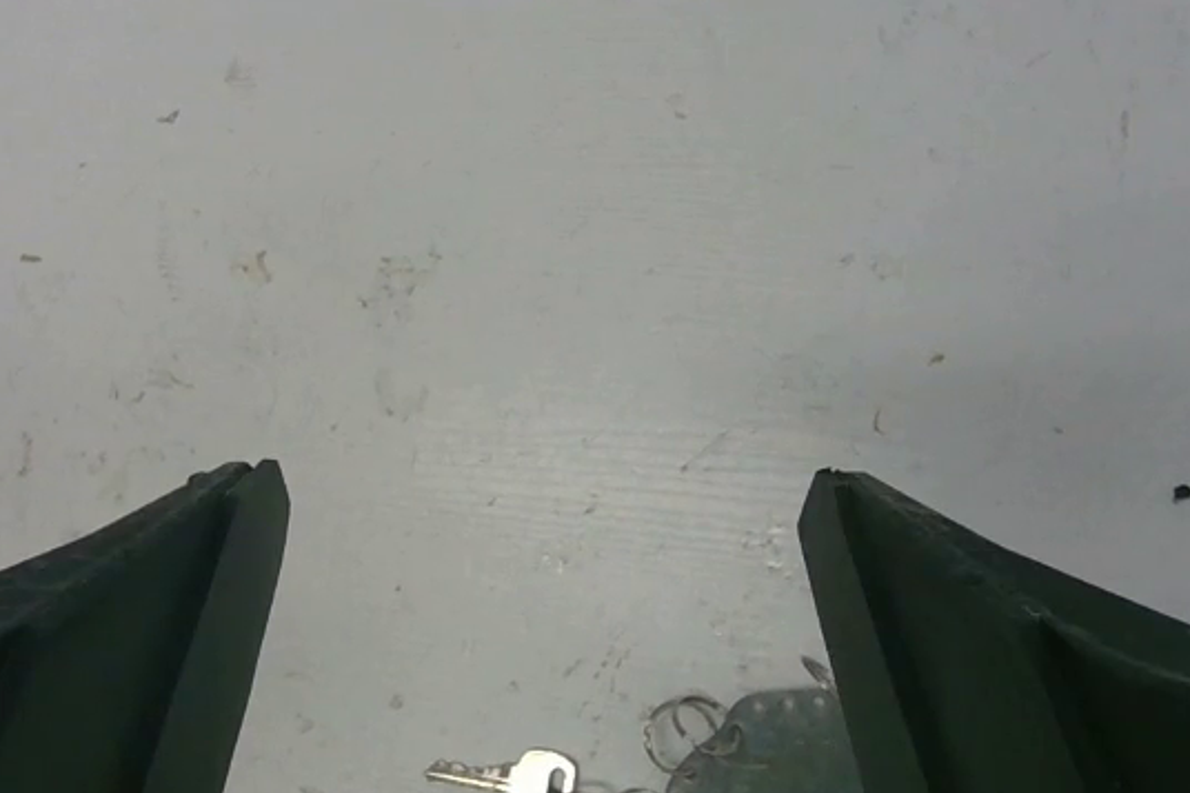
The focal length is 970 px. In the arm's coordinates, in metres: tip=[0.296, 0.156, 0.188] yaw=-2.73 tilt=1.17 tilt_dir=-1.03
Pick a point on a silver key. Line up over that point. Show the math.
Silver key: pixel (525, 783)
Where the gripper would land: (716, 565)
Error right in the image: about -0.067 m
Error up in the image: about -0.070 m
Image right, in the arm's axes = (cos(yaw), sin(yaw)) = (cos(-2.73), sin(-2.73)) = (-0.916, -0.400)
Image up, in the arm's axes = (-sin(yaw), cos(yaw)) = (0.400, -0.916)
Move = error right * image right + error up * image up = -0.067 * (-0.916, -0.400) + (-0.070) * (0.400, -0.916) = (0.033, 0.091) m
Goal = tip + move = (0.296, 0.156) + (0.033, 0.091) = (0.329, 0.247) m
Distance to move = sqrt(0.033^2 + 0.091^2) = 0.097 m
Lined up before moving (within 0.02 m)? 0.097 >= 0.02, so no
